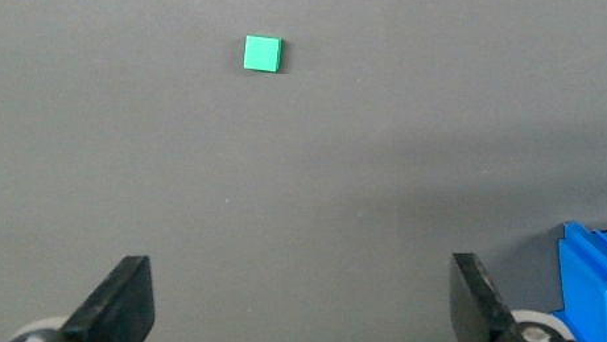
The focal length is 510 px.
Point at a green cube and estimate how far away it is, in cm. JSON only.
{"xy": [263, 54], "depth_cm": 56.5}
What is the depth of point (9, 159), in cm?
60.6
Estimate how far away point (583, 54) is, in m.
0.587
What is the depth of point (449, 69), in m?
0.590
